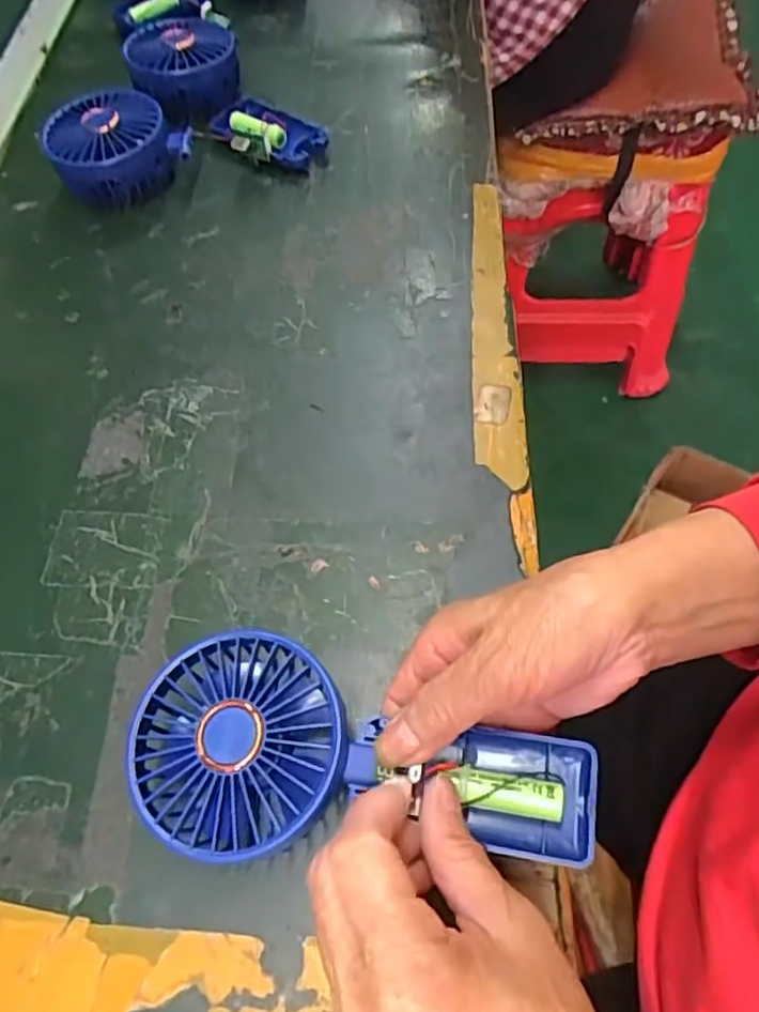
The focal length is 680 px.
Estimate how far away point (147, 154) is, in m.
0.474
